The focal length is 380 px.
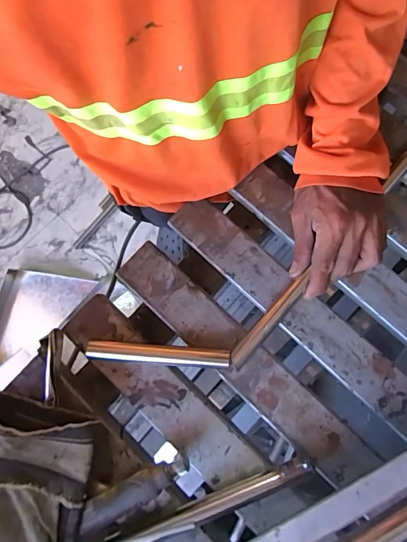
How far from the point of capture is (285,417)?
1.276 feet

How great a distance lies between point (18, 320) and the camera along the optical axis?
1319 mm

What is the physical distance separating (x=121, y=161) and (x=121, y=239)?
98.0 centimetres

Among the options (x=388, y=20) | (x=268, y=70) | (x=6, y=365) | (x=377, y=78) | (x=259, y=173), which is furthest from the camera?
(x=6, y=365)

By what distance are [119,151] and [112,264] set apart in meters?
1.004

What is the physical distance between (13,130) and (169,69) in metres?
1.443

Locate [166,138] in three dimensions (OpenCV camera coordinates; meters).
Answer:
(-0.032, -0.118, 0.319)

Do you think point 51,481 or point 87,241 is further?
point 87,241

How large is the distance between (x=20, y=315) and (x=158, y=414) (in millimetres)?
1062

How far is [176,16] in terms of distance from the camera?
0.190 meters

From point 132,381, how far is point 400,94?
0.444 metres

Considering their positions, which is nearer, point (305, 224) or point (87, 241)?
point (305, 224)

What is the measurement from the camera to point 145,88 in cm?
24.3

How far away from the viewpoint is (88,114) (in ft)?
0.954

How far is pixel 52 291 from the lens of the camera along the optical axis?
1.339 metres

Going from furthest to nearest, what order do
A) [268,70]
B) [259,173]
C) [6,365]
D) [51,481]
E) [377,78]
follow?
[6,365] → [259,173] → [51,481] → [377,78] → [268,70]

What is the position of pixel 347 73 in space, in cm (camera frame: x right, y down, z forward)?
(13.4, -18.5, 31.0)

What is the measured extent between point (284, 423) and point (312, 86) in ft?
1.090

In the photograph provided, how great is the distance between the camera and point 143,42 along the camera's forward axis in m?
0.207

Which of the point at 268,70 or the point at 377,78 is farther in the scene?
the point at 377,78

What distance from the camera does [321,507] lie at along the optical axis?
0.340 metres

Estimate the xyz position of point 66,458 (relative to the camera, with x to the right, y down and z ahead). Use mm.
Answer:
(-113, 155, 376)

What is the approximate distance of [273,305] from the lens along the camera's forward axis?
0.392m
